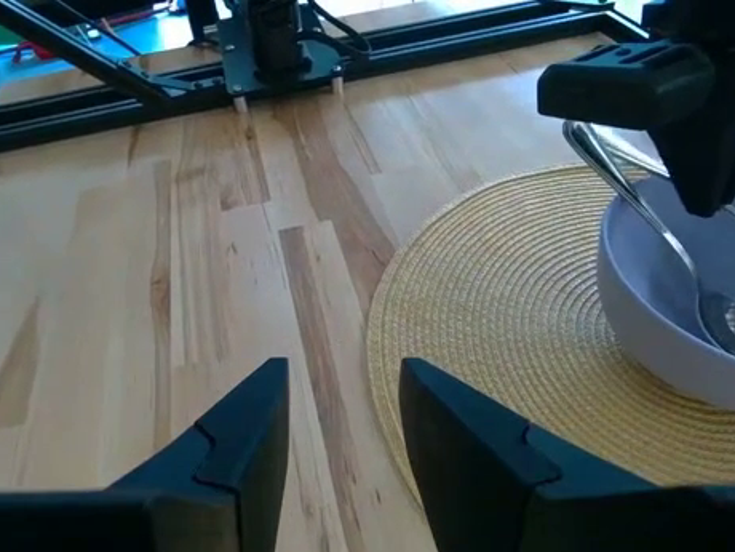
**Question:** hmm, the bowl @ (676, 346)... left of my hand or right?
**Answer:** Right

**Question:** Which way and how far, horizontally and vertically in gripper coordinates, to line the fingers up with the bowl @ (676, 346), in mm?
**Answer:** 154 mm right; 47 mm down

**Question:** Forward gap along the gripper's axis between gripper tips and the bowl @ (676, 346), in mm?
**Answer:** 108 mm

